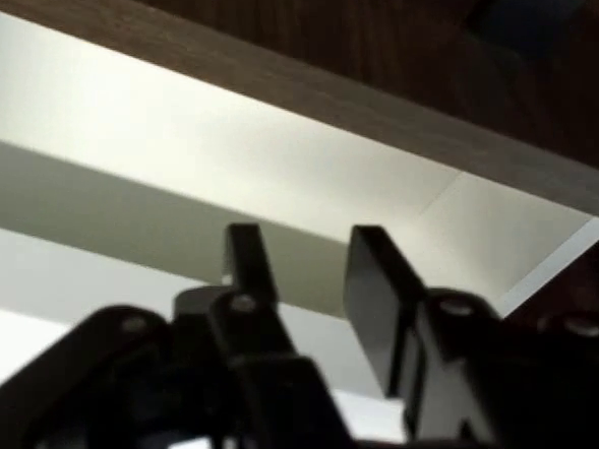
Q1. does the point at (217, 270) sit closer to the lens than the point at (7, 128) does
A1. No

Q2. What's the straight distance from the point at (250, 439) over to the point at (270, 95)? Measure in centimeters. Digits only.
A2. 16.7

Q3. camera to the point at (270, 95) distance pls
Measure in centimeters. Digits only.
A3. 24.3

Q4. Given the point at (250, 439) and the point at (75, 219), return the one closer to the camera.
A4. point at (250, 439)

Q5. depth from camera for the point at (31, 379)
Measure in centimeters. Digits only.
A5. 10.2

Q6. camera to the point at (5, 410) distance pls
Measure in centimeters. Digits only.
A6. 9.4

